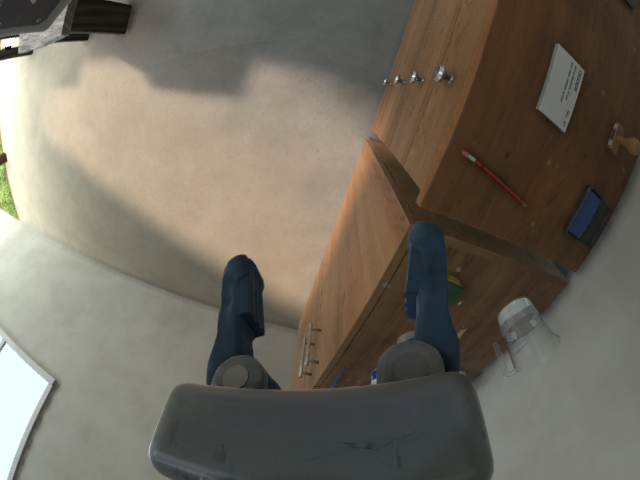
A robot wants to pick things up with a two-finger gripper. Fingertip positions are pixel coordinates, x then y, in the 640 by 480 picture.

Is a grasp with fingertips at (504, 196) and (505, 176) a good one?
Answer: No

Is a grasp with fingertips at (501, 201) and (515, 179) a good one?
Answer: Yes

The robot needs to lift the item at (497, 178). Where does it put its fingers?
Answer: [[498, 195], [510, 177]]

